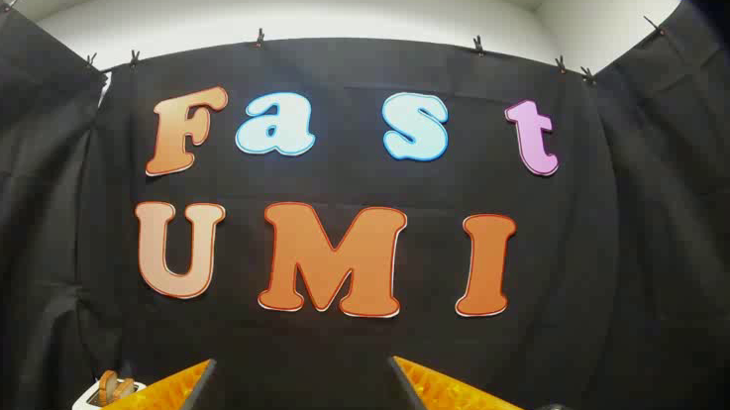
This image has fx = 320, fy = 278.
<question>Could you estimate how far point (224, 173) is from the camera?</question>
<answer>Roughly 855 millimeters from the viewpoint.</answer>
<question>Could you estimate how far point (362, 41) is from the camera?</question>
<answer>Roughly 974 millimeters from the viewpoint.</answer>
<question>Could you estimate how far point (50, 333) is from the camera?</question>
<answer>Roughly 551 millimeters from the viewpoint.</answer>
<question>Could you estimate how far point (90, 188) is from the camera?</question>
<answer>Roughly 813 millimeters from the viewpoint.</answer>
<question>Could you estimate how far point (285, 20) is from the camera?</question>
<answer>Roughly 1035 millimeters from the viewpoint.</answer>
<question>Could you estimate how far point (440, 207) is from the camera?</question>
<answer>Roughly 851 millimeters from the viewpoint.</answer>
